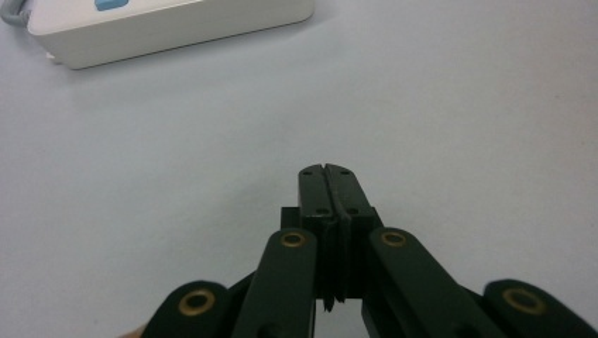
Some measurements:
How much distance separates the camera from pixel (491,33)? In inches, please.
7.0 in
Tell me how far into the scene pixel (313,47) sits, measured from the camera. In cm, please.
18.6 cm
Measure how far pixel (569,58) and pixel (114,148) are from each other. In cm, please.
25.4 cm
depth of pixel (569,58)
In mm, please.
166 mm
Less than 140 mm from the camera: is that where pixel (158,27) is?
No
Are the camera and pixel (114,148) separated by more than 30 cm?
No
